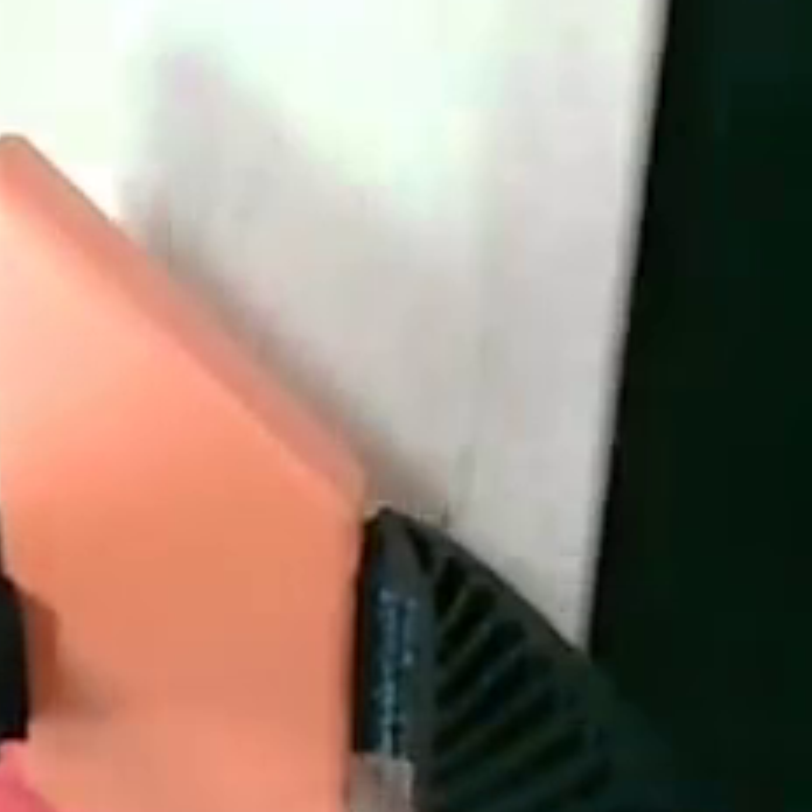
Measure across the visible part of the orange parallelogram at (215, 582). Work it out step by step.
True size ≈ 2.7 cm
Edges: (20, 594), (355, 575)
Size in pixels = √((355 - 20)² + (594 - 575)²) = 336 px
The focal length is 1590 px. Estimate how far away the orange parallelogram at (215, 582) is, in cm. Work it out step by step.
Depth = focal length · true size / size in pixels = 1590 · 2.7 / 336 = 12.8 cm
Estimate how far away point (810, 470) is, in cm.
13.0
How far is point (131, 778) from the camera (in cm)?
13.3
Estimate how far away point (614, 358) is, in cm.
12.9
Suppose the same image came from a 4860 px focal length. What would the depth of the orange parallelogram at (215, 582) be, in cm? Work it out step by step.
Depth = focal length · true size / size in pixels = 4860 · 2.7 / 336 = 39.1 cm
